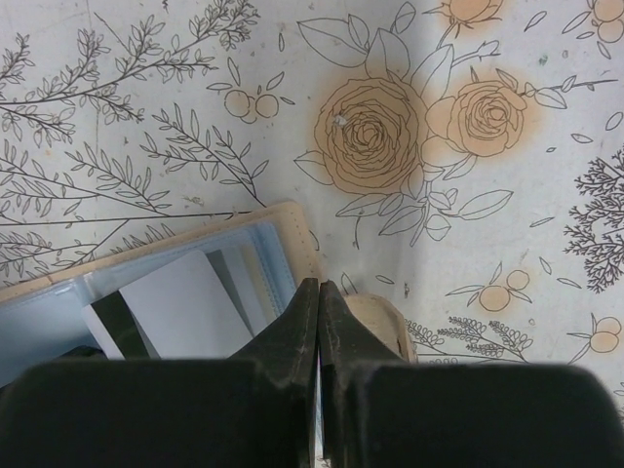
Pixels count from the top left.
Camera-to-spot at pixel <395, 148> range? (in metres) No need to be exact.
about 0.15 m
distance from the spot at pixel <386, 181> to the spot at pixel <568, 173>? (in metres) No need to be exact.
about 0.07 m
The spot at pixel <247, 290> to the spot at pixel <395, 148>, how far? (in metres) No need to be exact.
about 0.08 m
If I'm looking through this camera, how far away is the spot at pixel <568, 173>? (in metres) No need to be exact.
about 0.15 m
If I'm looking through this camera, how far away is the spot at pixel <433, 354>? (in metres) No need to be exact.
about 0.16 m
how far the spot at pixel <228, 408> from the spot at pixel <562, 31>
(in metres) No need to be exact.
about 0.16 m
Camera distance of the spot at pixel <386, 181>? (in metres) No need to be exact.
about 0.15 m
